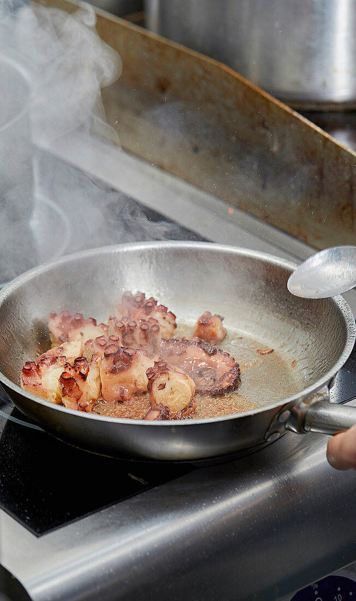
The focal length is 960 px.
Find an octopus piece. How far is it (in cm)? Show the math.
Position in the image: (203, 365)
Edges: (161, 341), (238, 385)
Span in pixels = sqrt((238 - 161)^2 + (385 - 341)^2) = 89 px
Physical span ≈ 7.0 cm
Depth = focal length * physical span / span in pixels = 960 * 7.0 / 89 = 75.5 cm
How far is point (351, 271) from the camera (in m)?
0.800
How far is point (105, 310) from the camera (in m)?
0.859
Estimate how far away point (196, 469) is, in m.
0.669
